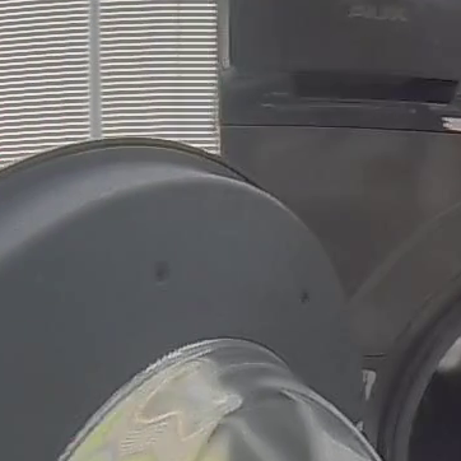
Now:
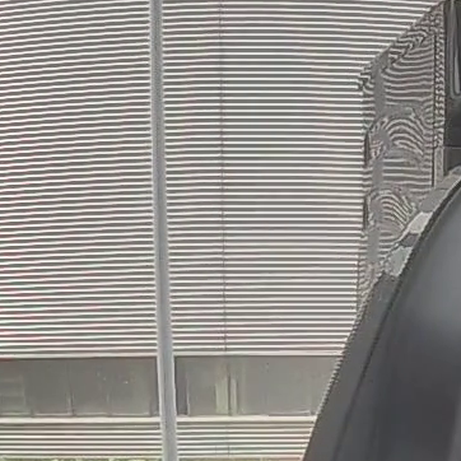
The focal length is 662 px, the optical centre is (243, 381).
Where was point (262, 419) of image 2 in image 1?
hidden
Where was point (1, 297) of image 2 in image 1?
out of view
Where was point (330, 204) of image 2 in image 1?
hidden
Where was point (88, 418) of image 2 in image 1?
hidden
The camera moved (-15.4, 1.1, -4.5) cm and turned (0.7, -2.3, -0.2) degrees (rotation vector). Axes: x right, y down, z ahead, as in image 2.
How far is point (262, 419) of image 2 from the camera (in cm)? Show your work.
In image 1: hidden, so can't triangulate
Estimated depth ≈ 124.8 cm
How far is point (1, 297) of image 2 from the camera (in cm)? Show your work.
In image 1: out of view, so can't triangulate
Estimated depth ≈ 117.8 cm
